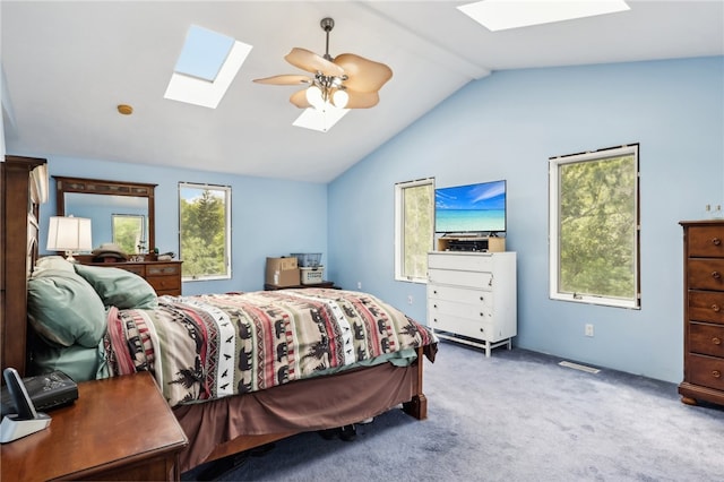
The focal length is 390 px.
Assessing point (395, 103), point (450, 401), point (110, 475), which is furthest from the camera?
point (395, 103)

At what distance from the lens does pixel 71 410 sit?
117cm

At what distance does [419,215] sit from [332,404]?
3381 millimetres

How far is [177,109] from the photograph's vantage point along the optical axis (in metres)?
3.99

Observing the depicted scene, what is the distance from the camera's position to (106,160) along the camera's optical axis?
464 centimetres

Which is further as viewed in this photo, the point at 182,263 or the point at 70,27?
the point at 182,263

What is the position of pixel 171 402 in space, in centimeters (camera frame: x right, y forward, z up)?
(-80, 161, -67)

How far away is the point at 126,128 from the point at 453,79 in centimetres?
358

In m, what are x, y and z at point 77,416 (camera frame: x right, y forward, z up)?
(-0.83, 1.13, -0.52)

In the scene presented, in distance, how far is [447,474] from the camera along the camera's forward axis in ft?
6.10

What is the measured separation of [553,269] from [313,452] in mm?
2847

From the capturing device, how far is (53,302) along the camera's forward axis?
1.41 metres

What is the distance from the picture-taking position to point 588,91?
3.45 m

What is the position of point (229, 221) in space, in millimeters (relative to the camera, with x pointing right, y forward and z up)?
(-1924, 5586, 287)

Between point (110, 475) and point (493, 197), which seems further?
point (493, 197)

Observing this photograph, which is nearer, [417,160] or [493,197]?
[493,197]

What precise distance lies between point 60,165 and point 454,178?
4530 millimetres

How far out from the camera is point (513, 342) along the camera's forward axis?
13.2ft

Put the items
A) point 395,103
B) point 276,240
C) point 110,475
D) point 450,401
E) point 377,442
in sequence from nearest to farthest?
point 110,475 → point 377,442 → point 450,401 → point 395,103 → point 276,240

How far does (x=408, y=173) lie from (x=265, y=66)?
229cm

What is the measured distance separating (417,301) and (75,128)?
431 centimetres

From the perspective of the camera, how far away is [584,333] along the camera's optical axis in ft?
11.5

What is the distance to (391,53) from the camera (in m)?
3.64
